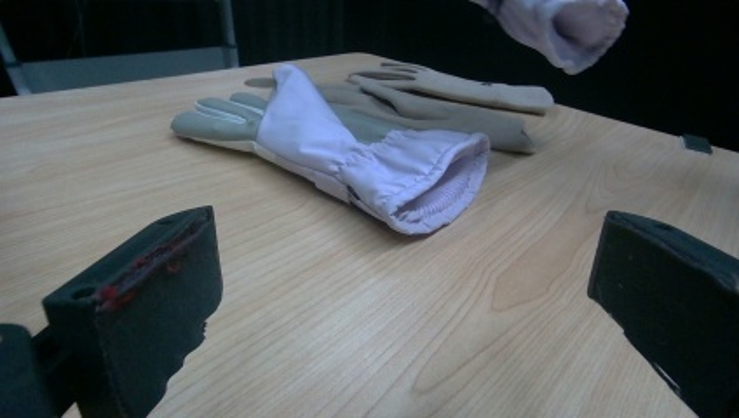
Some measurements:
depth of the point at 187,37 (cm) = 129.7
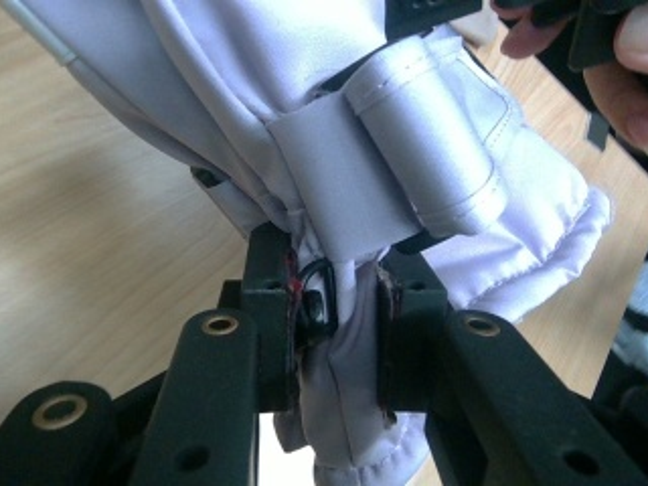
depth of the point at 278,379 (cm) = 8.1
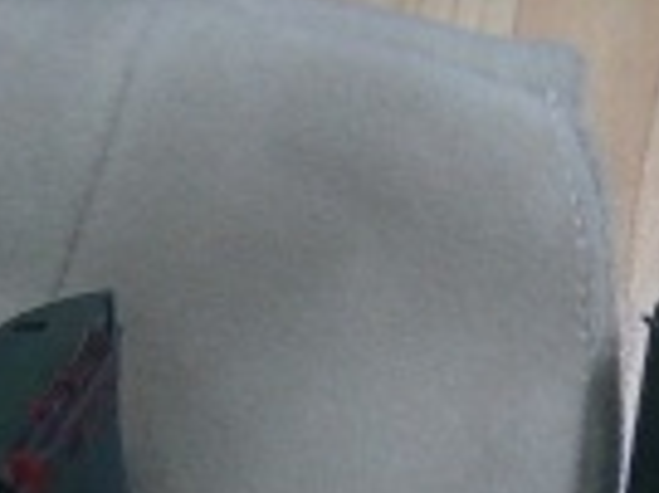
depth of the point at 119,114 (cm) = 11.6
